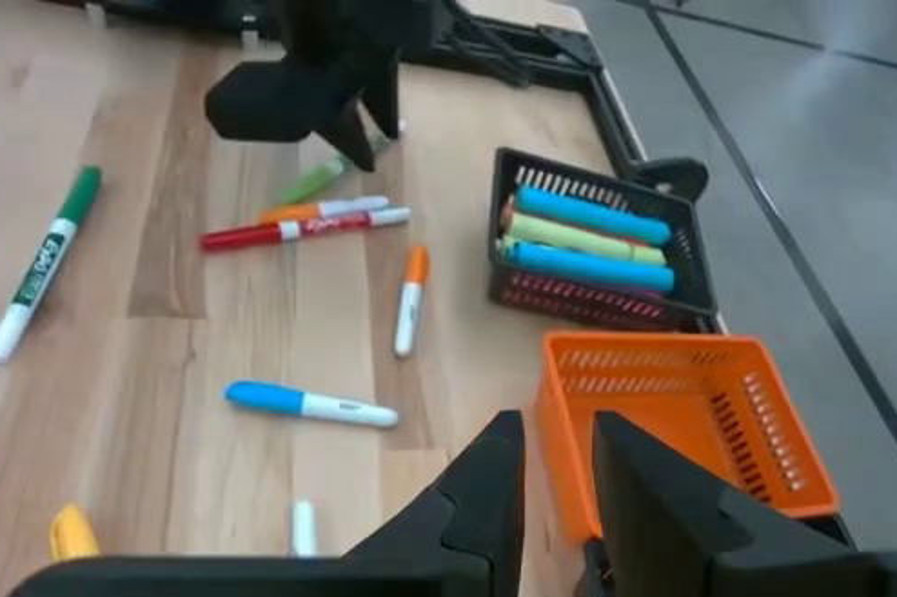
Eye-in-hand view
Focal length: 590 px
Query: After releasing the blue-capped marker at (258,396), which way in the camera image should the wrist move to get to the blue marker at (542,202), left or right?
Result: Right
Query: If the orange bin at (694,387) swapped spots with whatever lies at the centre of the frame, would the orange bin at (694,387) head right or left?
Result: Left
Query: Which side of the image centre is crowded by the green marker at (82,198), left or right?
Result: Left
Query: If this photo were rotated 180 degrees, would the blue marker at (542,202) end up to the left or right of the green marker at (82,198)?
Result: Left
Query: To move the blue-capped marker at (258,396) farther from the middle of the picture, which way would it have to go, right or left?
Result: Left
